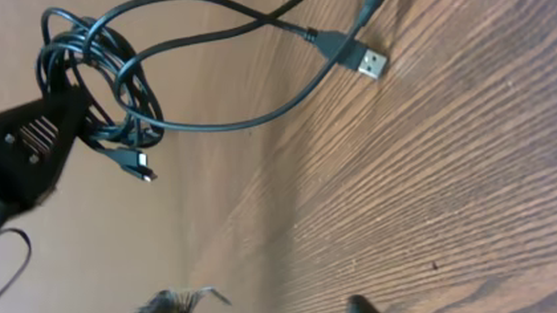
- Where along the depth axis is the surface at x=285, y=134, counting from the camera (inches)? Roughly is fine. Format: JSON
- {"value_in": 15}
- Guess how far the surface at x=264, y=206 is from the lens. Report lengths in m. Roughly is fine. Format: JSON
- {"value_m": 0.45}
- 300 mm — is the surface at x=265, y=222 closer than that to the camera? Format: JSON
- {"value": false}
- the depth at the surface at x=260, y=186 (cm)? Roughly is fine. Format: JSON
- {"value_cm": 45}
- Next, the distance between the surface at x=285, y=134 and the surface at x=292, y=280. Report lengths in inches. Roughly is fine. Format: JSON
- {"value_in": 5}
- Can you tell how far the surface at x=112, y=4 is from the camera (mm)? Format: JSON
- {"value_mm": 712}
